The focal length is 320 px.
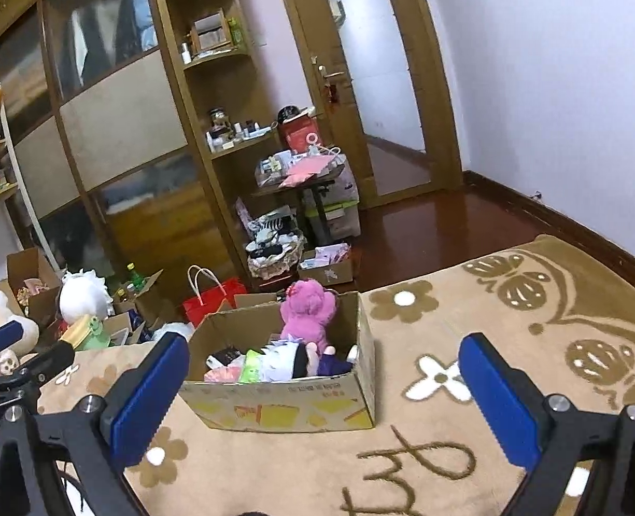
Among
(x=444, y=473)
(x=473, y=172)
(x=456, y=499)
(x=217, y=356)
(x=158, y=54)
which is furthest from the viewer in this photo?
(x=473, y=172)

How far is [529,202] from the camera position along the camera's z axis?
147.0cm

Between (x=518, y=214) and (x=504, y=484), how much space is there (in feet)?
5.745

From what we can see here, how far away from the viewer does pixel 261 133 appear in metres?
1.419

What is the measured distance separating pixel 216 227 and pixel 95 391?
1112 millimetres

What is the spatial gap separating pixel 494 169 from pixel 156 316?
205.8 cm

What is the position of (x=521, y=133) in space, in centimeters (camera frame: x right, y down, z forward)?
(107.5, -64.8, 134.5)

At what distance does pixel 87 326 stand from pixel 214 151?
2.982 ft

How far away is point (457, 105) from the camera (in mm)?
1870

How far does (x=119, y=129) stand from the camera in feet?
3.935

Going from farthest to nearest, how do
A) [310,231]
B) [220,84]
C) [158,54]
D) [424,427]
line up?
1. [310,231]
2. [220,84]
3. [158,54]
4. [424,427]

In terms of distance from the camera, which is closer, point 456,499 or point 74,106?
point 456,499

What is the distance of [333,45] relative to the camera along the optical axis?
1651 mm

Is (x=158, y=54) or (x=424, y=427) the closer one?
(x=424, y=427)

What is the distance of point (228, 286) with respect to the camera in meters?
1.125

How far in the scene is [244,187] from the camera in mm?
1629

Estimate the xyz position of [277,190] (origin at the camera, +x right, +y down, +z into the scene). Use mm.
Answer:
(-169, -281, 1306)

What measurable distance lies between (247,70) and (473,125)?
1447mm

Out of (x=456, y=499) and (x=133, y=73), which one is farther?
(x=133, y=73)

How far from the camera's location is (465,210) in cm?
180.1

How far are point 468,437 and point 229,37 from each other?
1.693m

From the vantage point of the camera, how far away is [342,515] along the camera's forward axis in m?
0.255

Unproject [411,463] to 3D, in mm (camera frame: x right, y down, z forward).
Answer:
(100, 225, 286)
